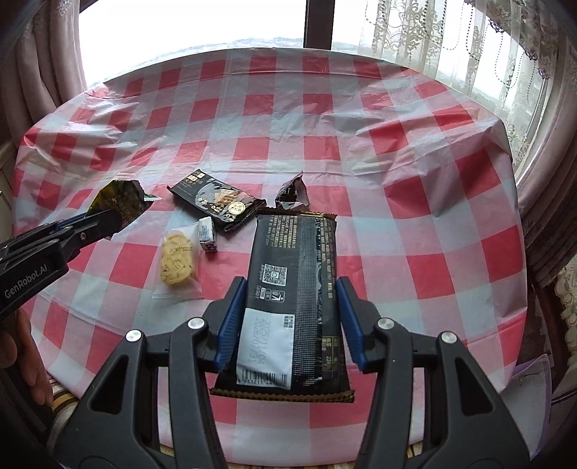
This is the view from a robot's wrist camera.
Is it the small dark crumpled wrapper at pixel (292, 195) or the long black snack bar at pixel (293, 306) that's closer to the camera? That would be the long black snack bar.
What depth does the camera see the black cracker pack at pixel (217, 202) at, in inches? Close to 9.8 in.
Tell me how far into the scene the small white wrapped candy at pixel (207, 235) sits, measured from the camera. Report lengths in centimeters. About 21.0 cm.
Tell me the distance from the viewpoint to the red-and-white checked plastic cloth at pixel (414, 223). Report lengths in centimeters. Approximately 25.5 cm.
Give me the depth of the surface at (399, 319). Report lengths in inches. Estimated at 7.0 in.
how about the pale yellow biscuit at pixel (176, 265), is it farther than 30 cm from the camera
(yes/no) no
